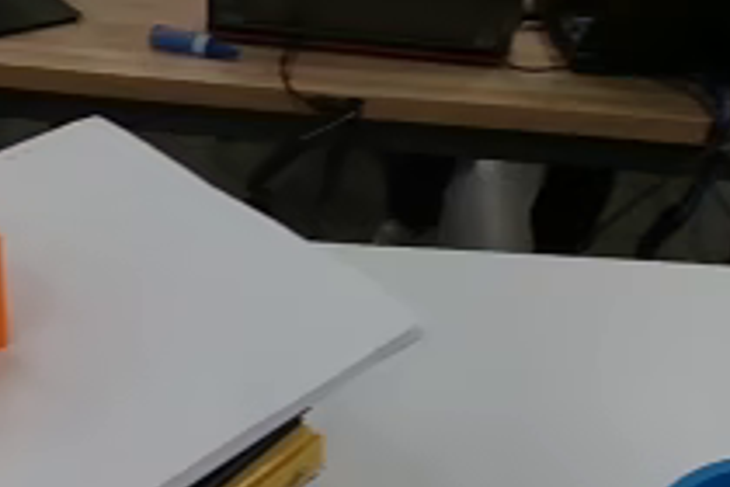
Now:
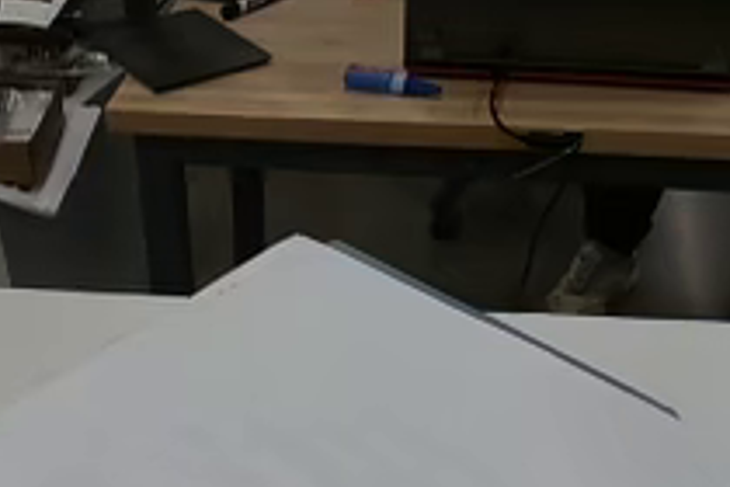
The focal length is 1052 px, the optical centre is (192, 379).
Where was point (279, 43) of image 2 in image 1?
[90, 3]
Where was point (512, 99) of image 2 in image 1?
[302, 65]
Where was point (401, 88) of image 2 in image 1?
[202, 50]
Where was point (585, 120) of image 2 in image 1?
[368, 87]
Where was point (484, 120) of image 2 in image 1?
[275, 83]
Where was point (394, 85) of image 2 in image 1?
[196, 46]
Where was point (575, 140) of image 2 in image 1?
[357, 106]
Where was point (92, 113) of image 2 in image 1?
out of view
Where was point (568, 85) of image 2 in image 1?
[355, 56]
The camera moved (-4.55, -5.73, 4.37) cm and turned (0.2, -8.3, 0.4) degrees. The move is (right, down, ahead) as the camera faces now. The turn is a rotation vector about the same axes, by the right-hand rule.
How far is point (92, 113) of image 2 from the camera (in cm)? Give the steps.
In image 1: out of view, so can't triangulate
Depth: about 171.5 cm
